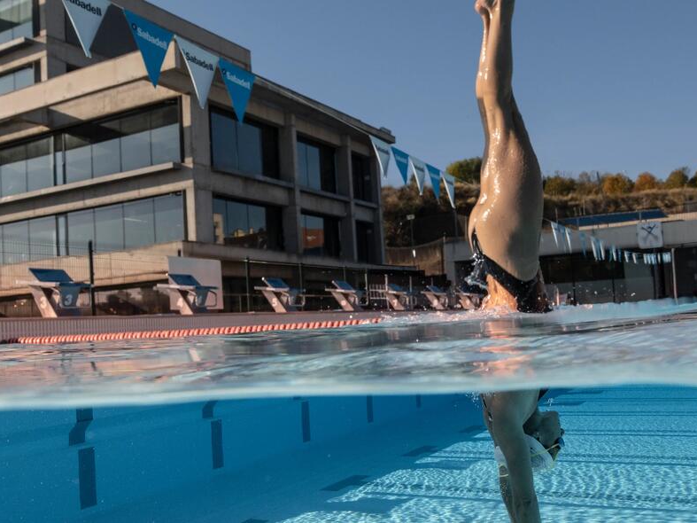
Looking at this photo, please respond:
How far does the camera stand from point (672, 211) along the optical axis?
42.0 meters

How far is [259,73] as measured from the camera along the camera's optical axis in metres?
25.4

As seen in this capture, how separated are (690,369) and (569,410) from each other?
6446 mm

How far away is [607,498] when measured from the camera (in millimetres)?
5481

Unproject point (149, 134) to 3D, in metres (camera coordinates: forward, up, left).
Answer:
(21.73, 3.30, 5.18)

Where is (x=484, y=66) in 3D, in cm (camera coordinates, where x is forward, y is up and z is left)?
(336, 77, -54)

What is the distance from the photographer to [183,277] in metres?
16.3

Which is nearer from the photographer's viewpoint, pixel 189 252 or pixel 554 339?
pixel 554 339

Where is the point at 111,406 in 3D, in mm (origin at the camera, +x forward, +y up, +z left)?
(3922, -679, 1114)

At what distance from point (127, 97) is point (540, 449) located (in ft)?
66.6

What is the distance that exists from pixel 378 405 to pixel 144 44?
6.15 metres

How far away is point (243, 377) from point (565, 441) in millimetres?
4846

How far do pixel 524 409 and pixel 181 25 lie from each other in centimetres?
2577

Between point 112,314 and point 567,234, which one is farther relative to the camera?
point 567,234

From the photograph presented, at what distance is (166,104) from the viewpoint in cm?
2145

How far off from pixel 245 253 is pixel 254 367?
1843 cm

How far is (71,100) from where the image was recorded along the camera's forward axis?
21859 millimetres

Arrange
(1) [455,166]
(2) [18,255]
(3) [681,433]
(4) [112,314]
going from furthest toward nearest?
(1) [455,166] → (2) [18,255] → (4) [112,314] → (3) [681,433]

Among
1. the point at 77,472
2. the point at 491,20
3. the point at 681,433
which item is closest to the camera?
the point at 491,20

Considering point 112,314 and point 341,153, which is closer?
point 112,314

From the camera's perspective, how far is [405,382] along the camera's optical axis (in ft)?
10.0

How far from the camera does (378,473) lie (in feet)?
21.0

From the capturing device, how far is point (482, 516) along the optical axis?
5.14m
